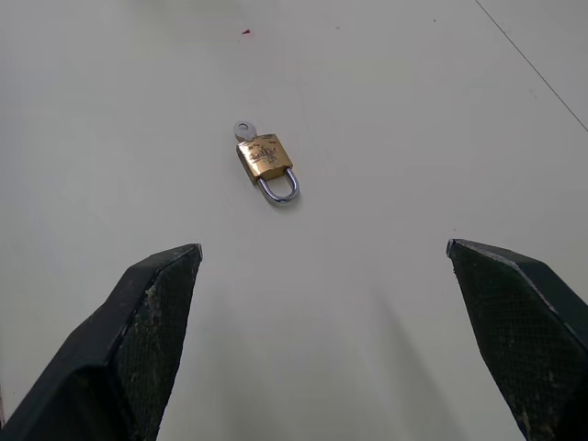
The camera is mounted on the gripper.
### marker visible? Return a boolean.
False

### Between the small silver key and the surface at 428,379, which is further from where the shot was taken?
It's the small silver key.

